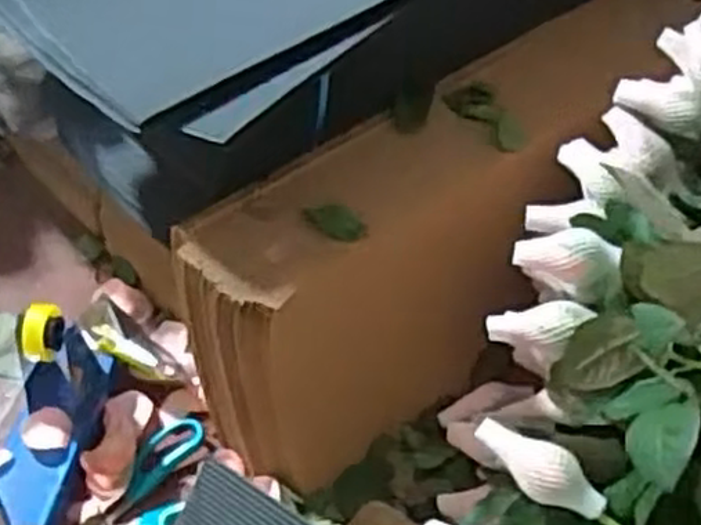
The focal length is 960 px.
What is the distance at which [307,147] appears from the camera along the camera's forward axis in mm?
747

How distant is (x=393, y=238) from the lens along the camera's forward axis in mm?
701

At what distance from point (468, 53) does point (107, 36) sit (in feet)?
1.144

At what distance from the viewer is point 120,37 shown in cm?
92.0

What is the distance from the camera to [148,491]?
0.779 meters

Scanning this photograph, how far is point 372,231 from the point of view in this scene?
2.309 feet

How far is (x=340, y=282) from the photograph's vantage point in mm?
694

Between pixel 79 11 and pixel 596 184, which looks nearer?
pixel 596 184

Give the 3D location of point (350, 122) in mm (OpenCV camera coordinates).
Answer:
(-1, -110, 754)

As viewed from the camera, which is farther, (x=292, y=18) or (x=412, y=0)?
(x=292, y=18)

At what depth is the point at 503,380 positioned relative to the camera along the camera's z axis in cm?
80.4

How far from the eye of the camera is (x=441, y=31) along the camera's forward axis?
30.77 inches

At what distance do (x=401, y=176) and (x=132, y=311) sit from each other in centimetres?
31.1

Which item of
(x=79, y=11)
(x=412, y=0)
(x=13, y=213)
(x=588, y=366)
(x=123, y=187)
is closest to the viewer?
(x=588, y=366)

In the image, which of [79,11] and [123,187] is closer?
[123,187]

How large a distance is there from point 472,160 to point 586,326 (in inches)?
7.33

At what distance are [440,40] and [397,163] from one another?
0.376 feet

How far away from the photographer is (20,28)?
0.718 metres

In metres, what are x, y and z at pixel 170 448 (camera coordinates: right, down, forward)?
(-0.154, 0.158, 0.812)

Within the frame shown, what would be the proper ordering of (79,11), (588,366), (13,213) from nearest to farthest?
(588,366)
(79,11)
(13,213)

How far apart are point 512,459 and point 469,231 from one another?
17.4 cm

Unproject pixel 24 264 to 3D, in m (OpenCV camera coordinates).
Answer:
(-0.342, 0.002, 0.981)

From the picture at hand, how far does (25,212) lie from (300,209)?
0.437 metres
